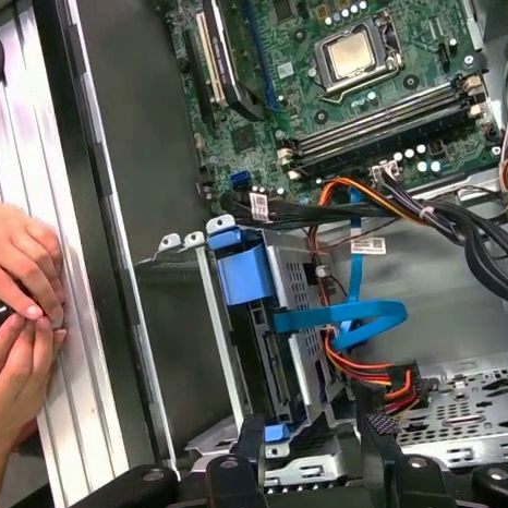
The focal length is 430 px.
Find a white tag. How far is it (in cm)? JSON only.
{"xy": [361, 245], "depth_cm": 30.7}
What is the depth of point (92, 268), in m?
0.244
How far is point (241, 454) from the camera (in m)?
0.121
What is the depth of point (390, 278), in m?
0.361
